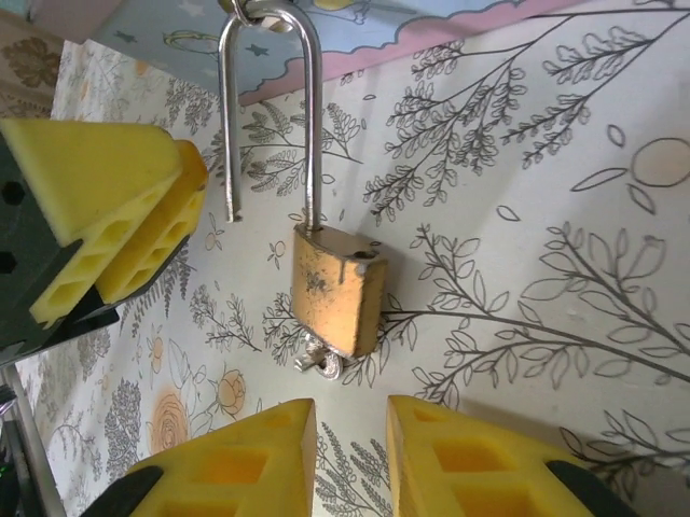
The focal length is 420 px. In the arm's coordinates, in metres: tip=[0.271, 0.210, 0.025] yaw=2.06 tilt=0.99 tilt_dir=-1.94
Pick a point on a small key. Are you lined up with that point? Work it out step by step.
Small key: pixel (320, 361)
Where the gripper would land, going straight down: (395, 412)
Offset right in the image ≈ -0.026 m
Offset up in the image ≈ 0.013 m
Image right, in the arm's axes = (cos(yaw), sin(yaw)) = (cos(2.06), sin(2.06)) = (-0.470, 0.883)
Image up, in the arm's axes = (-sin(yaw), cos(yaw)) = (-0.883, -0.470)
Move = offset right × image right + offset up × image up = -0.026 × (-0.470, 0.883) + 0.013 × (-0.883, -0.470) = (0.001, -0.029) m
Target = tip + move = (0.271, 0.210) + (0.001, -0.029) = (0.272, 0.181) m
Length of the move = √(0.001² + (-0.029)²) = 0.029 m
Lined up (within 0.02 m)? 0.029 ≥ 0.02, so no
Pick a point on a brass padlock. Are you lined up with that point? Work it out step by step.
Brass padlock: pixel (336, 289)
Where the gripper would land, going straight down: (395, 412)
Offset right in the image ≈ -0.003 m
Offset up in the image ≈ 0.029 m
Image right, in the arm's axes = (cos(yaw), sin(yaw)) = (cos(2.06), sin(2.06)) = (-0.470, 0.883)
Image up, in the arm's axes = (-sin(yaw), cos(yaw)) = (-0.883, -0.470)
Move = offset right × image right + offset up × image up = -0.003 × (-0.470, 0.883) + 0.029 × (-0.883, -0.470) = (-0.024, -0.016) m
Target = tip + move = (0.271, 0.210) + (-0.024, -0.016) = (0.247, 0.194) m
Length of the move = √((-0.024)² + (-0.016)²) = 0.029 m
Lined up (within 0.02 m)? 0.029 ≥ 0.02, so no
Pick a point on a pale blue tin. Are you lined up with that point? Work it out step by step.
Pale blue tin: pixel (356, 26)
Where the gripper would land, going straight down: (395, 412)
Offset right in the image ≈ 0.007 m (measured parallel to the ground, though from here the point appears left of the landing spot)
Offset up in the image ≈ 0.097 m
Image right, in the arm's axes = (cos(yaw), sin(yaw)) = (cos(2.06), sin(2.06)) = (-0.470, 0.883)
Image up, in the arm's axes = (-sin(yaw), cos(yaw)) = (-0.883, -0.470)
Move = offset right × image right + offset up × image up = 0.007 × (-0.470, 0.883) + 0.097 × (-0.883, -0.470) = (-0.089, -0.039) m
Target = tip + move = (0.271, 0.210) + (-0.089, -0.039) = (0.182, 0.171) m
Length of the move = √((-0.089)² + (-0.039)²) = 0.097 m
Lined up (within 0.02 m)? 0.097 ≥ 0.02, so no
